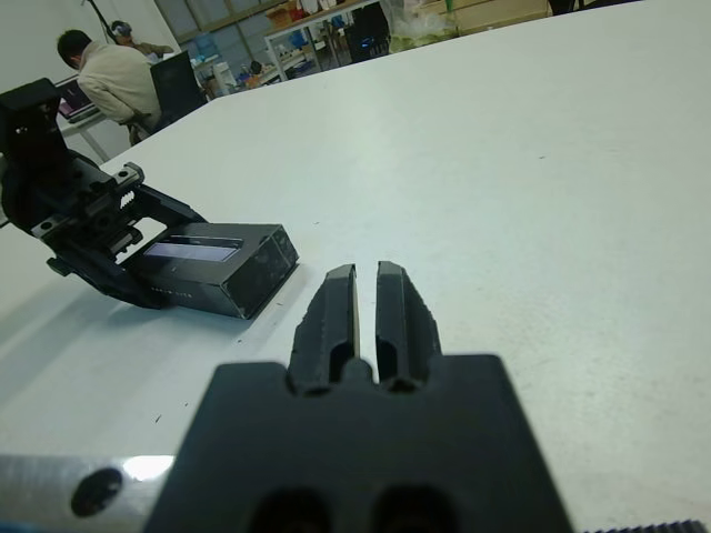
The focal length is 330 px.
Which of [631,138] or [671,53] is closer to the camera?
[631,138]

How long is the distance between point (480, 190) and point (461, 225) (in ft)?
0.12

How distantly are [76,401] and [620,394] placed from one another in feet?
0.84

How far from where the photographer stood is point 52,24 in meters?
2.59

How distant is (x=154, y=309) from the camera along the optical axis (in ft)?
0.73

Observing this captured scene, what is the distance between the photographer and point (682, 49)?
268mm

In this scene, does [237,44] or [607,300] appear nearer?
[607,300]

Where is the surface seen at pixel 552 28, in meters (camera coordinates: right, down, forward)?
(0.239, -0.330, 0.416)

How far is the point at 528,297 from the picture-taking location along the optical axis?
0.14 m

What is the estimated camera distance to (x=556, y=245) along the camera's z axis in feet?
0.51

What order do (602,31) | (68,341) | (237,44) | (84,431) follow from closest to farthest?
1. (84,431)
2. (68,341)
3. (602,31)
4. (237,44)

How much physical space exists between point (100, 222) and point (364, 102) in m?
0.34

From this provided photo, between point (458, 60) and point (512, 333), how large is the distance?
443mm

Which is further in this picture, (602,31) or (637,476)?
(602,31)

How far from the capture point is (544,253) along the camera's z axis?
15.5 centimetres

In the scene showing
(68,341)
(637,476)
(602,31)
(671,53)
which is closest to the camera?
(637,476)

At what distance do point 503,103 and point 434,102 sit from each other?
3.26 inches

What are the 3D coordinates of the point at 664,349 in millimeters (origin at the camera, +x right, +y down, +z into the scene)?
(100, 22, 109)

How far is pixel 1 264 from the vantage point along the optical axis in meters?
0.42

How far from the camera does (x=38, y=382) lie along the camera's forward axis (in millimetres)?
206

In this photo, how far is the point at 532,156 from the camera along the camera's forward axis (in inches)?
8.57

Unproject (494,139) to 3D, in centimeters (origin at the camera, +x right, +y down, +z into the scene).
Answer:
(9.7, -11.1, 25.1)

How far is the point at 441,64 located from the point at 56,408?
532 millimetres
